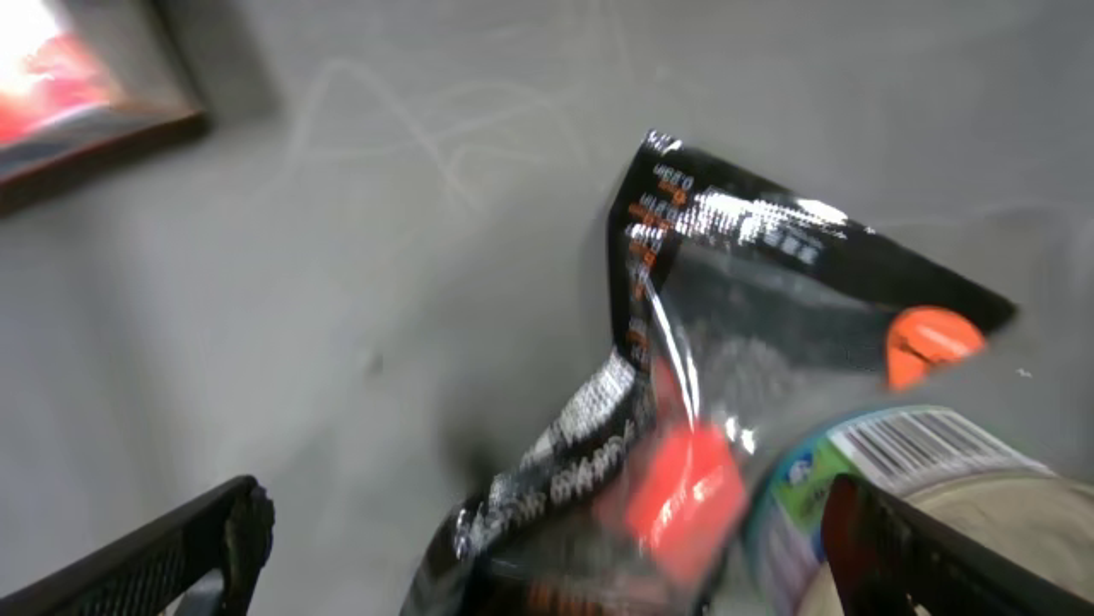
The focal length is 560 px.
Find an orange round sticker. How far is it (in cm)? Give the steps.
Location: (935, 339)
Edge pixels: (888, 358), (965, 318)
Size in the image = sqrt((965 - 888)^2 + (358 - 318)^2) = 87 px
Real size: about 1.9 cm
Distance from the camera = focal length * real size / size in the image = 560 * 1.9 / 87 = 12.2 cm
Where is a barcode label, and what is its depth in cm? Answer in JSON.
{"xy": [917, 447], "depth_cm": 11.7}
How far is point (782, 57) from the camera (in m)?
0.11
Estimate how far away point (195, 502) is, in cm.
8.1
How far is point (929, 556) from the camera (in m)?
0.07
